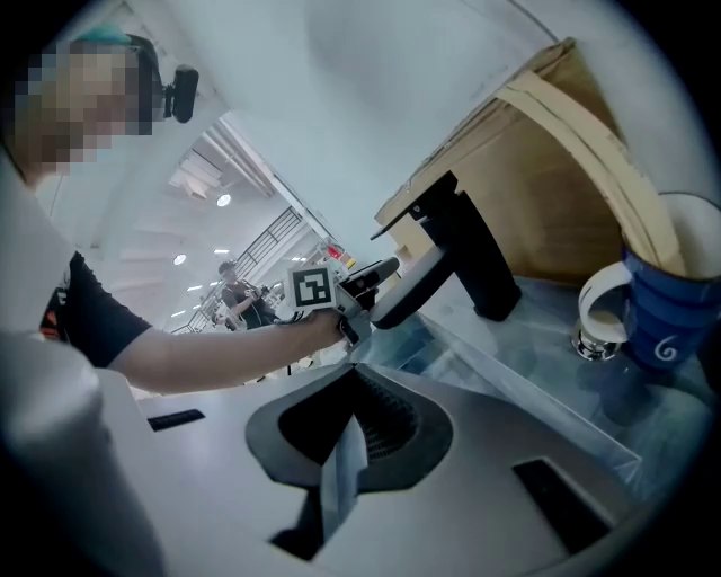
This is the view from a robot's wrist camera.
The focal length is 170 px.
- If you stretched a string from point <445, 312> straight to point <373, 222>, how long would it be?
- Roughly 0.54 m in a straight line.
- Determine whether point <223, 195> or point <265, 215> is closer to the camera.
- Point <223, 195>, it seems.
- From where this photo was taken, how far away is point <469, 300>?
- About 0.24 m from the camera.
- Point <469, 300> and point <254, 201>: distance?
- Straight line: 7.05 m.
- Could you estimate how far point <445, 312> is from the camera?
- Its depth is about 0.26 m.
